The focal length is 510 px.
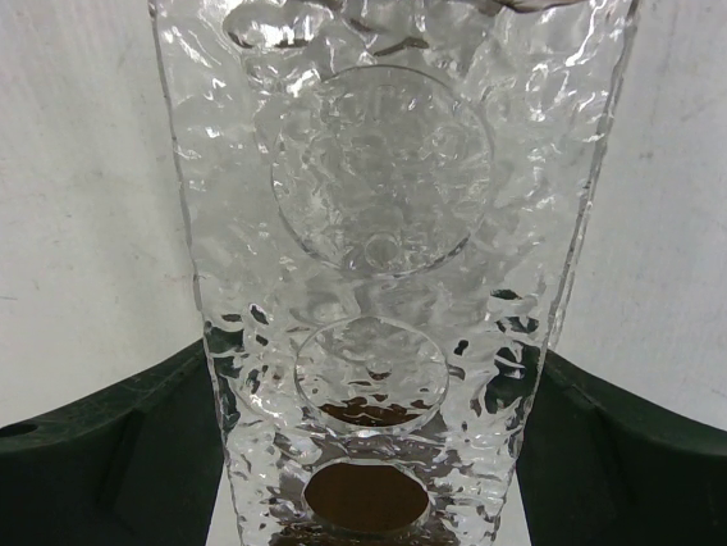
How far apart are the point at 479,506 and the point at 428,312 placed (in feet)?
0.214

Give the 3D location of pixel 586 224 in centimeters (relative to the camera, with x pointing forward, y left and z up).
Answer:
(19.3, -8.7, 1.9)

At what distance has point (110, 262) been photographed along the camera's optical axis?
21.9 cm

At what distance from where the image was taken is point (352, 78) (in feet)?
0.250

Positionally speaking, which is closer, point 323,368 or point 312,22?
point 312,22

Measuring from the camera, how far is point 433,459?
11.8cm

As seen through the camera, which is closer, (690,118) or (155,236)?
(690,118)

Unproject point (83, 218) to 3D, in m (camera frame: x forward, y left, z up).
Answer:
(0.209, 0.115, 0.022)

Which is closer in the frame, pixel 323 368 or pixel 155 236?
pixel 323 368

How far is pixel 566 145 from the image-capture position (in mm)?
79

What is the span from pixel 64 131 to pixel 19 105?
0.017 meters

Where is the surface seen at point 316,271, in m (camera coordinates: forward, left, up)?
(0.092, 0.008, 0.000)

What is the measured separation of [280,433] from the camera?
0.385ft

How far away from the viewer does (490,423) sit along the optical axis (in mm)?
111

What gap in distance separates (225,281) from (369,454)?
54 mm

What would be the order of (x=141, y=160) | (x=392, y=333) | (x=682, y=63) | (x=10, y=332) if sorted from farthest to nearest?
1. (x=10, y=332)
2. (x=141, y=160)
3. (x=682, y=63)
4. (x=392, y=333)

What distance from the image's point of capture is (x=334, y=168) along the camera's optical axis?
3.25 inches

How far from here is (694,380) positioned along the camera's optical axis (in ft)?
0.760

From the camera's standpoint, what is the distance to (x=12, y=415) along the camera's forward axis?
272mm

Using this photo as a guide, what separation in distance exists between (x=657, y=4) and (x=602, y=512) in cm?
15.7

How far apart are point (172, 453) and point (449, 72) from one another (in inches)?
3.33

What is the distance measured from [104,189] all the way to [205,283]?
0.433 ft

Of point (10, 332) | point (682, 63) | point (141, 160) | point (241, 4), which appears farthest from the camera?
point (10, 332)
